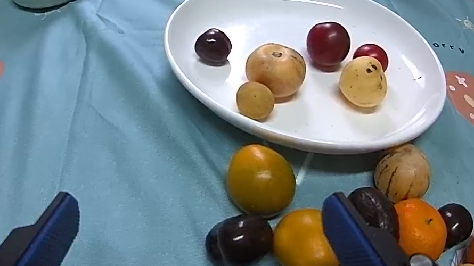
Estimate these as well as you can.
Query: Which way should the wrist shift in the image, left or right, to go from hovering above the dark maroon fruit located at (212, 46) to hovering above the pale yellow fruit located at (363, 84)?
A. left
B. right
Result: B. right
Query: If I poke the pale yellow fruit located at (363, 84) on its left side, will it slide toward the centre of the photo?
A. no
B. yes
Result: A. no
